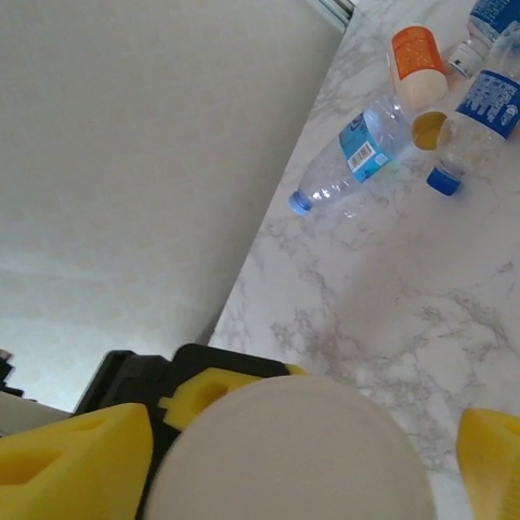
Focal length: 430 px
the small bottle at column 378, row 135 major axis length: 19.4cm.
